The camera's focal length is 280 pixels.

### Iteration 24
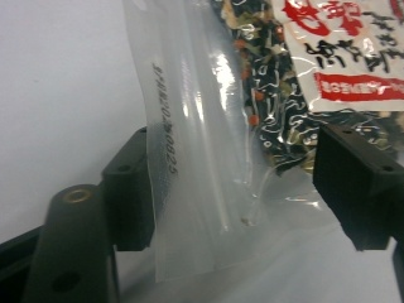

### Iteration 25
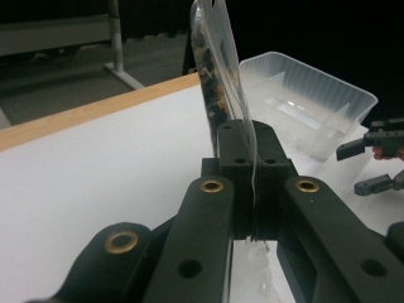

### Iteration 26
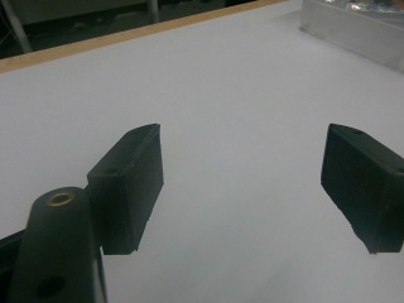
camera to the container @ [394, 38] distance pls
350 millimetres.
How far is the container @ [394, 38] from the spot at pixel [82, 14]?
1628 millimetres.
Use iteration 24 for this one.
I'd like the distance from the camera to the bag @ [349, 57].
125 millimetres.
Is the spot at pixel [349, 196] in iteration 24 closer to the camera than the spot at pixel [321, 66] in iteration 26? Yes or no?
Yes.
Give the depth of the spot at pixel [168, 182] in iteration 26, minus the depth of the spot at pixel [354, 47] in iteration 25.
-561 millimetres.
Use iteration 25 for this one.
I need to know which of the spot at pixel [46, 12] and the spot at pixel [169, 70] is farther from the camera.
The spot at pixel [169, 70].
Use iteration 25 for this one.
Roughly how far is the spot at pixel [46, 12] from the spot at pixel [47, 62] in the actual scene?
343 millimetres.
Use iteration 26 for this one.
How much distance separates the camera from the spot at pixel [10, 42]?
1581 millimetres.
